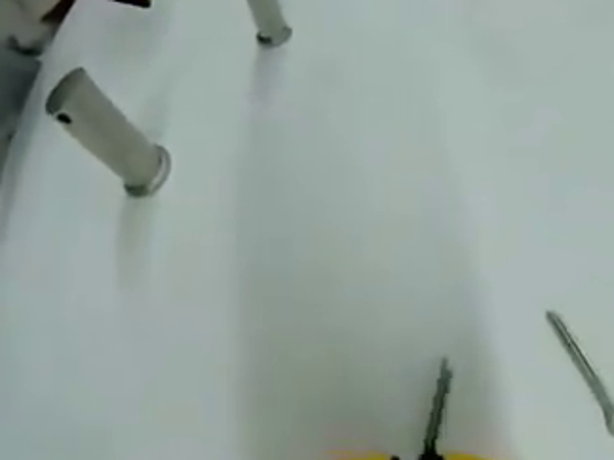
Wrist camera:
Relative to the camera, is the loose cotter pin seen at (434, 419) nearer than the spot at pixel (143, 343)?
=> yes
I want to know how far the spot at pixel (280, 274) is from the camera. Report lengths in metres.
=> 0.144 m
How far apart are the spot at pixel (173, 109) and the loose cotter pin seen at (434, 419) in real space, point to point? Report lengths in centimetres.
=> 18.0 cm
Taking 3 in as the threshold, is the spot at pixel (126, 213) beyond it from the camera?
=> yes
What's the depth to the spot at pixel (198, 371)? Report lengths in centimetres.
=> 13.8 cm
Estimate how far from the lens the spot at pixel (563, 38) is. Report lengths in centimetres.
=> 15.9 cm
